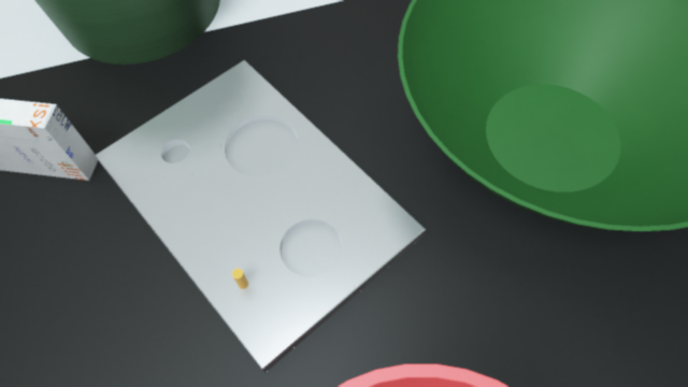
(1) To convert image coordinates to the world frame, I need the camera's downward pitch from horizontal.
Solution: Around 61 deg
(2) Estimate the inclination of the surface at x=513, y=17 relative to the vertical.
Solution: Around 40 deg
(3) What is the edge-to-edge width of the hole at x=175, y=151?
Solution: Around 1.5 centimeters
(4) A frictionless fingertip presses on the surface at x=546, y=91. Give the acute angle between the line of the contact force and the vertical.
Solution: Around 0 deg
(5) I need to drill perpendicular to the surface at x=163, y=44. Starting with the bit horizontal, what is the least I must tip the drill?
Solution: Around 6 deg
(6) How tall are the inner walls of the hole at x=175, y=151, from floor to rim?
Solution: Around 0.6 centimeters
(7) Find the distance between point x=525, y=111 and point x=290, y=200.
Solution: Around 14.0 centimeters
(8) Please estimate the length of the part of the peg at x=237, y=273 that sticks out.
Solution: Around 1.4 centimeters
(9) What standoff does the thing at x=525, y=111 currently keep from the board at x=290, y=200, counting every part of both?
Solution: Around 3.7 centimeters
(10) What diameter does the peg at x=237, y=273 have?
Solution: Around 0.5 centimeters
